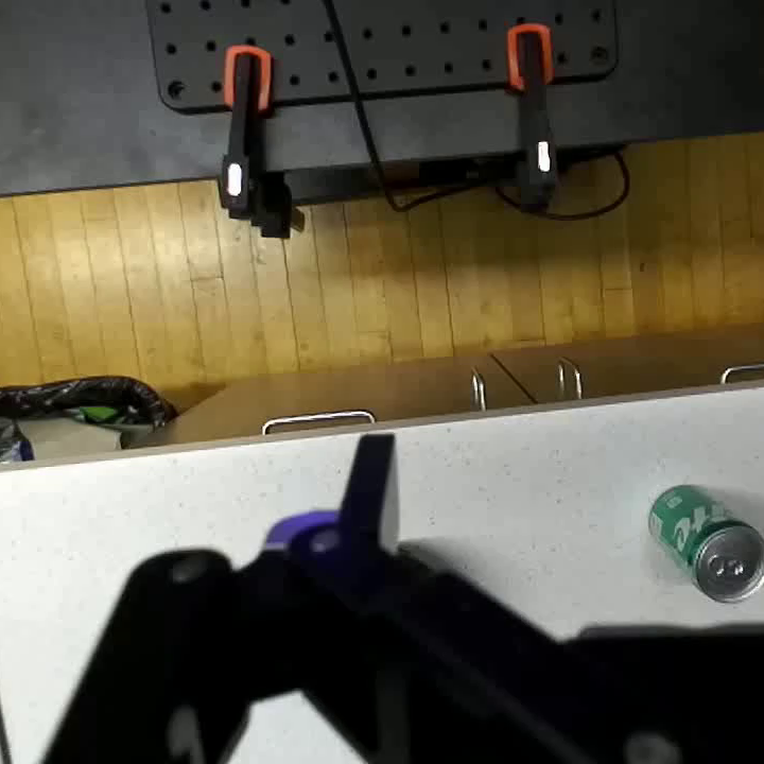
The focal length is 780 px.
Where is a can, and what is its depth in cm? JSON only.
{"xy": [698, 541], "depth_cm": 53.6}
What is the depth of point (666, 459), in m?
0.628
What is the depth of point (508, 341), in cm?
146.0
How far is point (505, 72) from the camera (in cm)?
52.6
